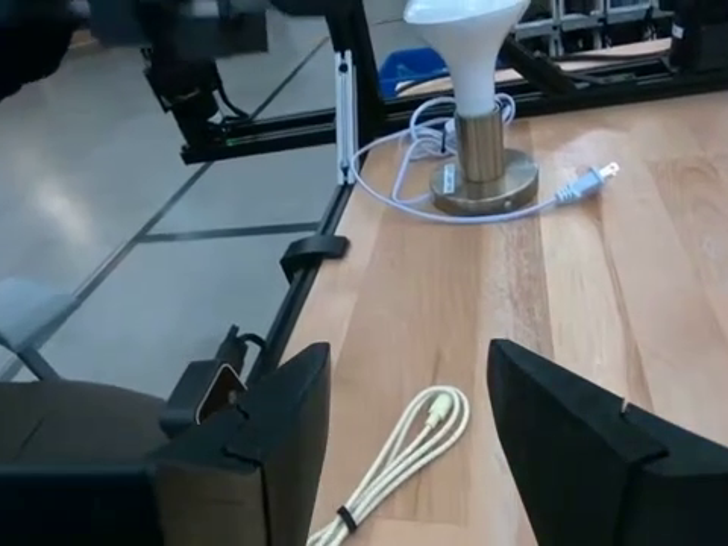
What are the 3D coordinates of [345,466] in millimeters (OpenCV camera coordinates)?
(-11, 109, 276)

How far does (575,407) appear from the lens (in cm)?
7.2

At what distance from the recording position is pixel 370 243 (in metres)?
0.443

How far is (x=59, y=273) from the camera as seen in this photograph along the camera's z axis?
88.99 inches

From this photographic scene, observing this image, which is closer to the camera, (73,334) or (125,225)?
(73,334)

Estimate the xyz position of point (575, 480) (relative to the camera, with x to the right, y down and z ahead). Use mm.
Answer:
(31, 30, 71)

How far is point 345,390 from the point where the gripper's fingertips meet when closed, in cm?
21.8

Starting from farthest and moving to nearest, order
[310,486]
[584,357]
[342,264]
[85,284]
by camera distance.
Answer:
[85,284] → [342,264] → [584,357] → [310,486]

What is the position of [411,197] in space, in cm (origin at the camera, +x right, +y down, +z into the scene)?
(4.7, -7.4, 48.2)

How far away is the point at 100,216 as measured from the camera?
8.716ft

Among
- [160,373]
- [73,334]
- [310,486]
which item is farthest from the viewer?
[73,334]

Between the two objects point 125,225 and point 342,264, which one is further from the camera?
point 125,225

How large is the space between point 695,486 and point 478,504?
0.216m

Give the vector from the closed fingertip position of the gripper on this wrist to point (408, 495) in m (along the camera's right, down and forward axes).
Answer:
(0.013, 0.097, 0.146)

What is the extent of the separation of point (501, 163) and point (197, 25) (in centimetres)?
26.7

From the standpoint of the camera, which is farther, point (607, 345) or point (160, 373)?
point (160, 373)

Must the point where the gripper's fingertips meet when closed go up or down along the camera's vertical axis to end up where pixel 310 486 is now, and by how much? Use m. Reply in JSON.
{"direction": "down", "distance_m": 0.018}

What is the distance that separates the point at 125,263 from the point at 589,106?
2.142 m

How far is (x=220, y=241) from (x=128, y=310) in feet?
1.561

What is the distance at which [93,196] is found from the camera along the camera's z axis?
289.0 cm

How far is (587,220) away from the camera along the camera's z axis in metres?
0.392

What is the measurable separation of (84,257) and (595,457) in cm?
264.6

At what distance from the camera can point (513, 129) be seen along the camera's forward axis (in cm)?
54.6

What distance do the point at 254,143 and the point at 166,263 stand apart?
162.6cm

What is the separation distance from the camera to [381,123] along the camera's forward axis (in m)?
0.603

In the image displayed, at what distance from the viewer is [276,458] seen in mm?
63

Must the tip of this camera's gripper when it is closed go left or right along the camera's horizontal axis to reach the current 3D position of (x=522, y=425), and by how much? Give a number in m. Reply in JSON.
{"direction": "right", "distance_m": 0.018}
